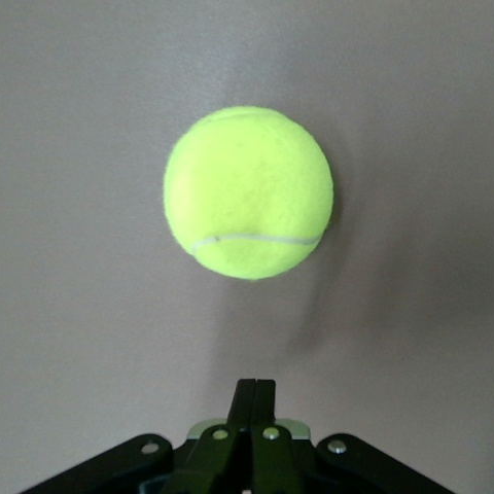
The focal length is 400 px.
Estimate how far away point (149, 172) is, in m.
0.170
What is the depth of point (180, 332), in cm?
19.1
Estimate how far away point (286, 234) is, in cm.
13.1
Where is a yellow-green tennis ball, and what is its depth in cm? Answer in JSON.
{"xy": [250, 190], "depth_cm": 12.7}
